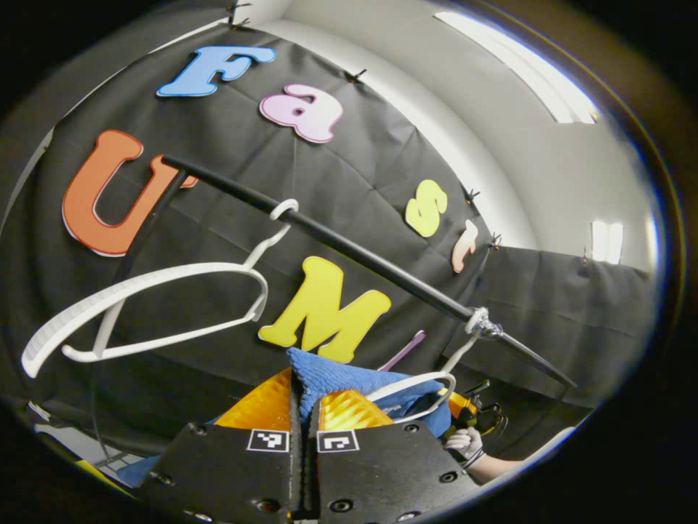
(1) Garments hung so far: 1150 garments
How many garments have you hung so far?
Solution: I have hung 1150 garments so far.
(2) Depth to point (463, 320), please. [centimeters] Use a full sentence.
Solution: From the viewpoint of this photo, point (463, 320) is 20.8 cm away.
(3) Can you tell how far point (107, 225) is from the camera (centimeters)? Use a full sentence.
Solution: The distance between the lens and point (107, 225) is 27.1 cm.
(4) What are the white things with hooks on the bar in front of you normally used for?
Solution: They are normally used for hanging up clothes.
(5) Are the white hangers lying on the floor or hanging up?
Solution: They are hanging up, hooked over a dark bar.
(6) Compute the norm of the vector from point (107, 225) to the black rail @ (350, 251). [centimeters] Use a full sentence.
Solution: The actual distance between point (107, 225) and the black rail @ (350, 251) is close to 49.1 cm.
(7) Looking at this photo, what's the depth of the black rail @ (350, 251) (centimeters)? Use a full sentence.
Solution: Measured from the camera, the black rail @ (350, 251) is 20.9 cm away.
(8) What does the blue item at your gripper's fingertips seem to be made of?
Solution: It seems to be made of soft fabric.
